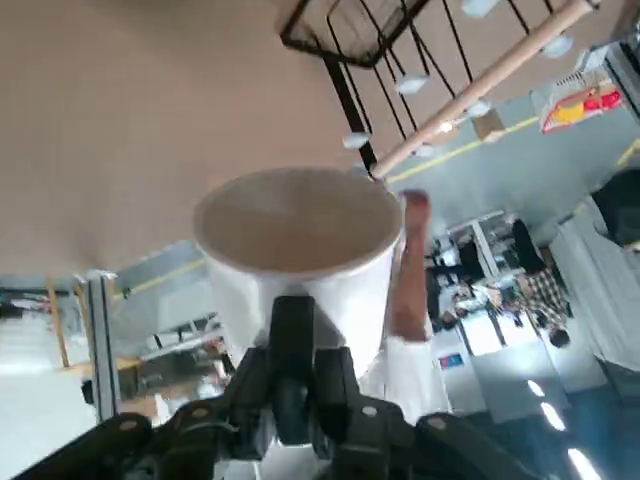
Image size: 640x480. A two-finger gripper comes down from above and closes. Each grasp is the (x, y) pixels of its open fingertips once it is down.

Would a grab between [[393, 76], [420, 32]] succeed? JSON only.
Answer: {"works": true}

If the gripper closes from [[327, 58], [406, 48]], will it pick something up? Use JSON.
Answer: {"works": false, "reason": "finger_hits_object"}

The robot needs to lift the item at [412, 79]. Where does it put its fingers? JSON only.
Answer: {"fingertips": [[399, 72], [414, 36]]}

